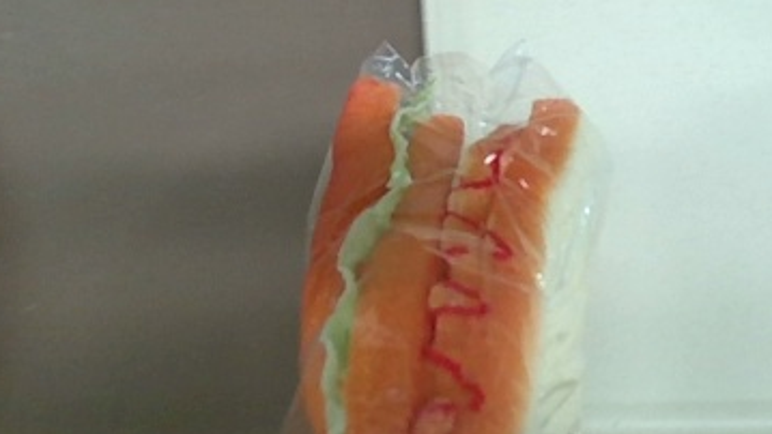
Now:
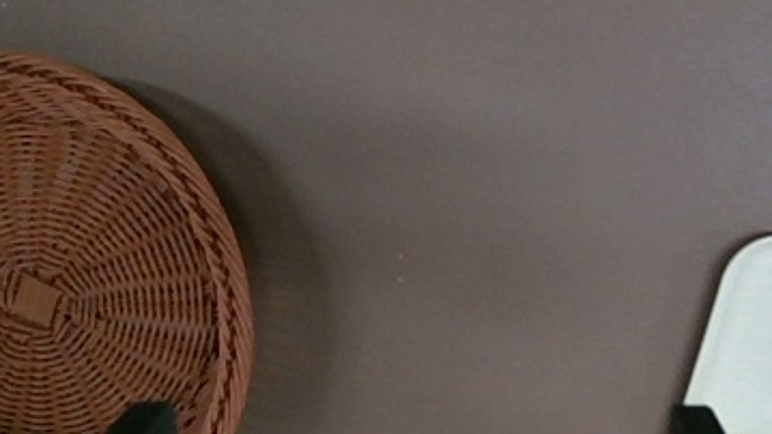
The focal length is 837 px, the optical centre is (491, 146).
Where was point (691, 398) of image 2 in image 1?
[438, 64]
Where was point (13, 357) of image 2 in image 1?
out of view
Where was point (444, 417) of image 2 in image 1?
[131, 216]
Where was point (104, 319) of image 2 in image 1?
out of view
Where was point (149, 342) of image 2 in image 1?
out of view
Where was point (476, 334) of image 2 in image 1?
[127, 83]
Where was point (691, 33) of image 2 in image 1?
out of view
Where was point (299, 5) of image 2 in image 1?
out of view
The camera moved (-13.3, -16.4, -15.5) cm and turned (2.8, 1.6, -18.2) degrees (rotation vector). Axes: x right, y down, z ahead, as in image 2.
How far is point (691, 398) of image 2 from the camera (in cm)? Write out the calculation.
Match in image 1: (438, 64)
Lens distortion: small
Corrected for the turn = (438, 64) rotated by (-2.8, -1.6, 18.2) degrees = (437, 88)
Parallax in y = 88 - 398 = -310 px
Pixels from centre = 88 - 146 = -58 px
Depth = (focal length · move down - pixels from centre · move ahead) / parallax = (837 · (-16.4) - (-58) · (-15.5)) / (-310) = (-13726.8 - 899) / (-310) = -14625.8 / (-310) = 47.2 cm
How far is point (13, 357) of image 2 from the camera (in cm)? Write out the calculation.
Match in image 1: out of view, so can't triangulate
Depth by eye ≈ 49.9 cm
